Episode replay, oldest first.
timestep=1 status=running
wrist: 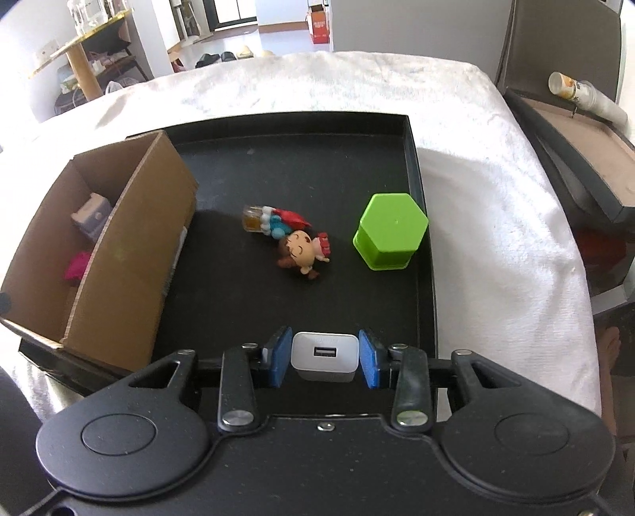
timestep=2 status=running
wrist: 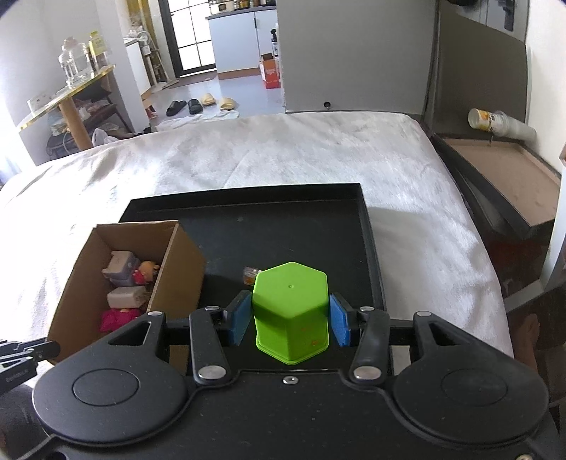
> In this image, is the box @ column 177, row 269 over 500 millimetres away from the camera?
No
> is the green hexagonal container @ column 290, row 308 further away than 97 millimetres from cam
Yes
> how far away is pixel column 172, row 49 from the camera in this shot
2443 millimetres
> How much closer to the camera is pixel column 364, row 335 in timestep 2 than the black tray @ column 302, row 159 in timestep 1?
248 millimetres
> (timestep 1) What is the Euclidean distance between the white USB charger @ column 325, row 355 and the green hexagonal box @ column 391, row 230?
117 millimetres
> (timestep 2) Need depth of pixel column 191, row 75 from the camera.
2725 millimetres
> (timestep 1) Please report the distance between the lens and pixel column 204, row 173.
326 millimetres
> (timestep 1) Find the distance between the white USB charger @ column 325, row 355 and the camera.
124 millimetres
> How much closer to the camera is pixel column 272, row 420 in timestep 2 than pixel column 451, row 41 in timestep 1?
1059 millimetres
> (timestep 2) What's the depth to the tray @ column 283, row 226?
394 millimetres
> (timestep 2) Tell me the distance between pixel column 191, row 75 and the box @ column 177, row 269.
3384 millimetres
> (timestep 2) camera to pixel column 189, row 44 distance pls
2442 millimetres
